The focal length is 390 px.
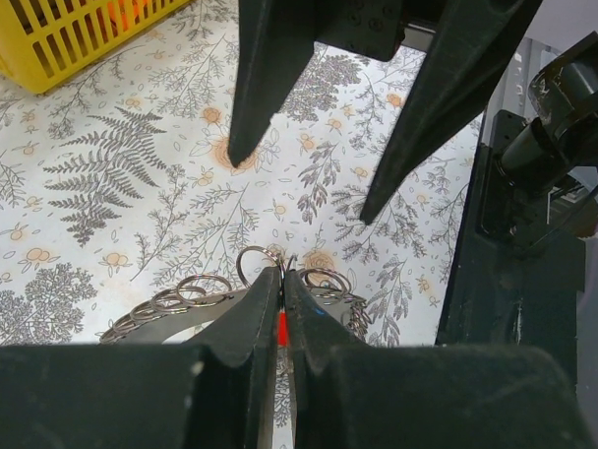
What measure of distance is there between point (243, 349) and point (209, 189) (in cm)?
29.8

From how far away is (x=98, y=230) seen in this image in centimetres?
31.6

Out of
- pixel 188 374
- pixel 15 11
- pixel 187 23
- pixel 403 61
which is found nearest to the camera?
pixel 188 374

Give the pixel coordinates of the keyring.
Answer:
[175,307]

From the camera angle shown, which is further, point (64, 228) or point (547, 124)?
point (547, 124)

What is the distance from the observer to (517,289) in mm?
366

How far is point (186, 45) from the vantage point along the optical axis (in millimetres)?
452

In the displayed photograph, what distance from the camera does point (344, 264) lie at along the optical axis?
34.5cm

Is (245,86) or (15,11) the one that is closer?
(245,86)

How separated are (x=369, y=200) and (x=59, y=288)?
0.262 metres

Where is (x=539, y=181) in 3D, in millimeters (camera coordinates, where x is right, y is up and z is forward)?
(250, 44, 407)

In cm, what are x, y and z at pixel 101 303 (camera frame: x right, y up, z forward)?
(-15.1, -6.0, 28.7)

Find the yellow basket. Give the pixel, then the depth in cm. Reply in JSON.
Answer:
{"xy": [68, 31], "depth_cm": 34.8}

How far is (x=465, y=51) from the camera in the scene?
11.6 cm

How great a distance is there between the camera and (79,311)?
281 millimetres

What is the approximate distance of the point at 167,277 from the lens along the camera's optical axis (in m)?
0.307

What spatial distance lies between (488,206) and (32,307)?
42.2cm

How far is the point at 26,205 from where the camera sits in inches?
12.38

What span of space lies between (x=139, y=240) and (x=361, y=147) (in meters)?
0.246
